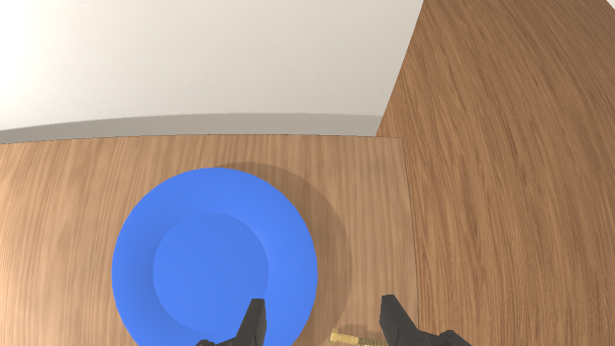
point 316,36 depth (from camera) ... 0.320 m
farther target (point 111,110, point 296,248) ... point 111,110
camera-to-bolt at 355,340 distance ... 0.232 m
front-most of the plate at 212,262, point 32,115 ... the plate at 212,262
